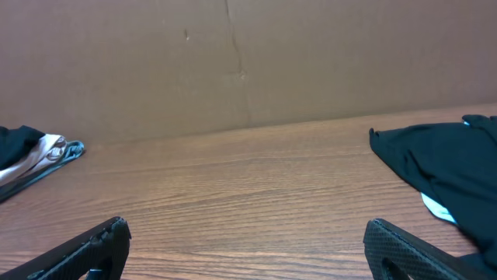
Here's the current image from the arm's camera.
### Please report the distance between the fingertips and the black garment located at [440, 155].
407mm

